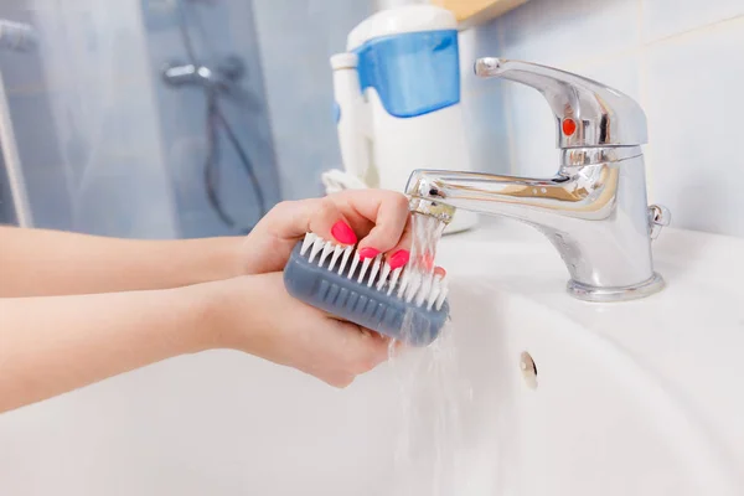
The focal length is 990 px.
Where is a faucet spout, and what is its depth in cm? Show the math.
Pixel: (567, 216)
Opposite edges: (416, 171), (649, 241)
Size in the image = sqrt((649 - 416)**2 + (241 - 171)**2) = 243 px
Real size ~ 12.8 cm
Depth = focal length * real size / size in the image = 990 * 12.8 / 243 = 52.1 cm
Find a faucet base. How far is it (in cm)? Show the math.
Pixel: (616, 292)
Opposite edges: (568, 293), (665, 285)
Size in the image = sqrt((665 - 568)**2 + (293 - 285)**2) = 97 px
Real size ~ 5.2 cm
Depth = focal length * real size / size in the image = 990 * 5.2 / 97 = 53.1 cm
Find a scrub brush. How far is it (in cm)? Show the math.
Pixel: (367, 290)
Opposite edges: (288, 262), (447, 319)
Size in the image = sqrt((447 - 288)**2 + (319 - 262)**2) = 169 px
Real size ~ 8.5 cm
Depth = focal length * real size / size in the image = 990 * 8.5 / 169 = 49.8 cm
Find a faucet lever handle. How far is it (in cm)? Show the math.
Pixel: (577, 104)
Opposite edges: (479, 58), (646, 139)
Size in the image = sqrt((646 - 479)**2 + (139 - 58)**2) = 186 px
Real size ~ 9.6 cm
Depth = focal length * real size / size in the image = 990 * 9.6 / 186 = 51.1 cm
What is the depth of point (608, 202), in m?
0.522
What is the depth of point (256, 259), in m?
0.606
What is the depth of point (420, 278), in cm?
51.0
